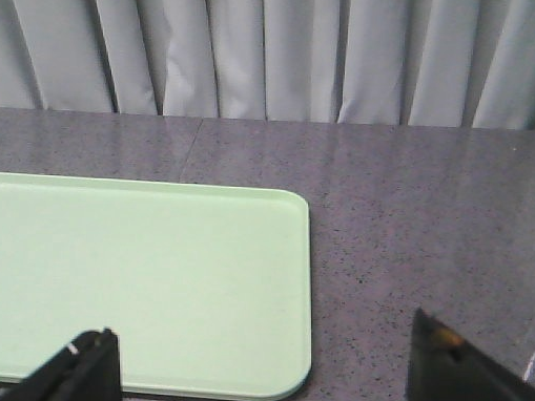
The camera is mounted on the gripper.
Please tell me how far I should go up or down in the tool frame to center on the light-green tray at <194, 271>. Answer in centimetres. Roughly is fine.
Move the gripper 12 cm down.
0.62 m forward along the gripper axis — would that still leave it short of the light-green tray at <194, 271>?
nope
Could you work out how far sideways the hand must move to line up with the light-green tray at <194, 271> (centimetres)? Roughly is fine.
5 cm left, more or less.
